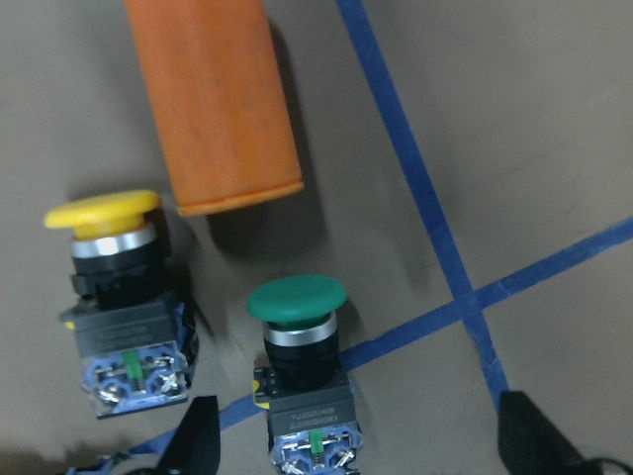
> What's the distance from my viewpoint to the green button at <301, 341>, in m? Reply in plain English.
It's 0.171 metres away.
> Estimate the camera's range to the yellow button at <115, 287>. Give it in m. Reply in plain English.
About 0.160 metres.
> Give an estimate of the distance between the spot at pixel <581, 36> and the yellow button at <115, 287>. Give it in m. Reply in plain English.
roughly 0.220 metres
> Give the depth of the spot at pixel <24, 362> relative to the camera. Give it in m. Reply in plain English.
Estimated at 0.186 metres.
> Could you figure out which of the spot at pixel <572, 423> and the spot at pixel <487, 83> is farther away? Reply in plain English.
Probably the spot at pixel <572, 423>.
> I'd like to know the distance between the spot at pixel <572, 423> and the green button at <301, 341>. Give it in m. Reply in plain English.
Looks like 0.155 metres.
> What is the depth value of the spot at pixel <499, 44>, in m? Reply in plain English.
Somewhere near 0.197 metres.
